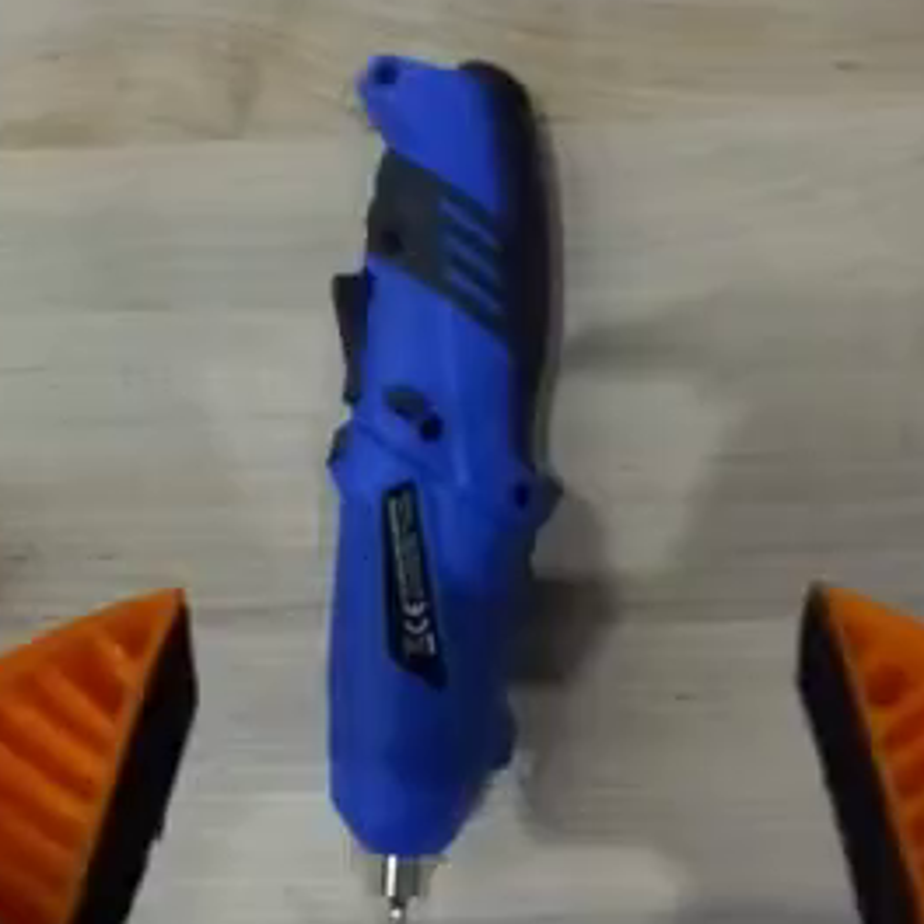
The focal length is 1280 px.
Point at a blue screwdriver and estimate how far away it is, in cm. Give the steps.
Location: (446, 488)
Endpoints: (444, 68), (444, 848)
Apparent span = 848 − 68 = 780 px
True span ≈ 19.6 cm
Distance = focal length × true span ÷ apparent span = 1280 × 19.6 ÷ 780 = 32.2 cm
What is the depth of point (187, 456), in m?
0.363
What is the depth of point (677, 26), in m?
0.345
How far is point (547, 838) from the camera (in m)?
0.362
